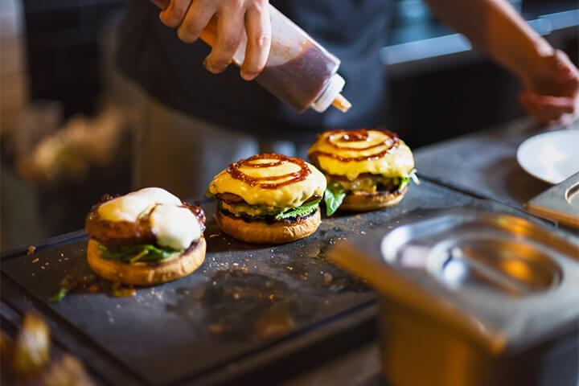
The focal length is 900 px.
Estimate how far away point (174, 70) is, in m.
1.19
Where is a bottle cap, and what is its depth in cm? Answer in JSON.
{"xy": [329, 93], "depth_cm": 92.1}
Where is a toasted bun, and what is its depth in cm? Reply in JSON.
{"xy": [146, 268], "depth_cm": 78.9}
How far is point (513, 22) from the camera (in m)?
1.24
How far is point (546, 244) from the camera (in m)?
0.68
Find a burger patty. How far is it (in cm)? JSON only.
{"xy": [127, 227], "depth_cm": 77.8}
